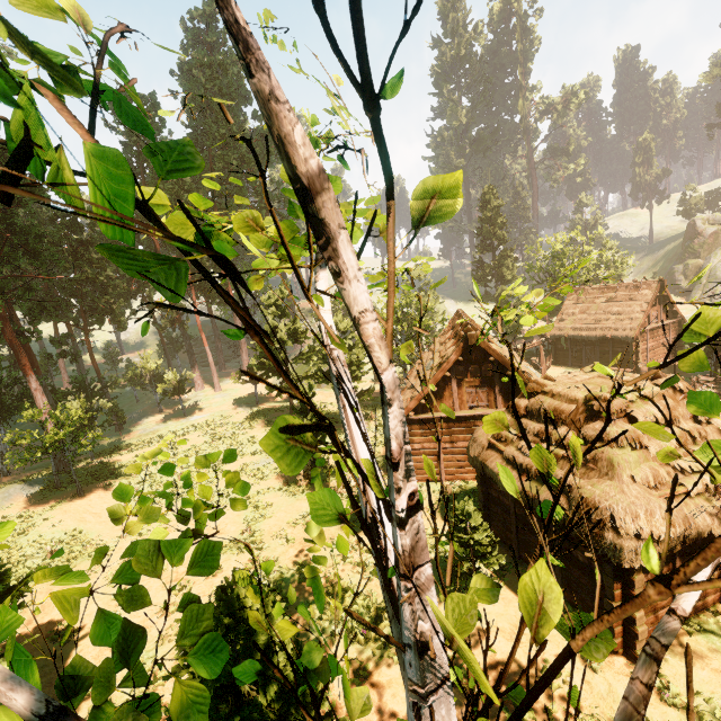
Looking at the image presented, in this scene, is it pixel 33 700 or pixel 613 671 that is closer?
pixel 33 700

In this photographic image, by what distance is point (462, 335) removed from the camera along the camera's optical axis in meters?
17.9

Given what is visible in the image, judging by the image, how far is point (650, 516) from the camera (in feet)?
28.6

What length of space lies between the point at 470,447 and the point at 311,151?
14529mm

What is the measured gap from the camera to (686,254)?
5672 cm

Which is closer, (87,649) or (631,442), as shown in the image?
(631,442)

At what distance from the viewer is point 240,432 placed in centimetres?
2972

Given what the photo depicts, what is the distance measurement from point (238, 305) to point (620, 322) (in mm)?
40541

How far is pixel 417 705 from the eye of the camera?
1.43 meters

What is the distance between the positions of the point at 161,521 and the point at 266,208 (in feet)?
173

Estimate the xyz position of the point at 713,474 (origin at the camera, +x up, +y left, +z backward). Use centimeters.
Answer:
(-97, -298, -304)

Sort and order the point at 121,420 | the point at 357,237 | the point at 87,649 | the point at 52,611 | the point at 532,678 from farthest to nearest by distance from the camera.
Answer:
the point at 121,420
the point at 52,611
the point at 87,649
the point at 532,678
the point at 357,237

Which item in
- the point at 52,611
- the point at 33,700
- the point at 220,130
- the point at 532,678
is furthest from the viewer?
the point at 220,130

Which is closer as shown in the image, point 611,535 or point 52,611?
point 611,535

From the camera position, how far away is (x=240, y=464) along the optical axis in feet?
83.2

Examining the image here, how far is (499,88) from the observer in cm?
7950

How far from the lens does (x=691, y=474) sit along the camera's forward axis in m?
9.67

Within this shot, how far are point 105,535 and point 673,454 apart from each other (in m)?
24.1

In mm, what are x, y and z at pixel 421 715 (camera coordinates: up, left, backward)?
(-1414, -244, -1435)

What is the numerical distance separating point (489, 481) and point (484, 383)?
5272mm

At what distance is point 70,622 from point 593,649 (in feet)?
10.2

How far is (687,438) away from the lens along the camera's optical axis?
400 inches

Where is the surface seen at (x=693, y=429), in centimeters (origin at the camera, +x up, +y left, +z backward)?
(-198, -952, -1030)
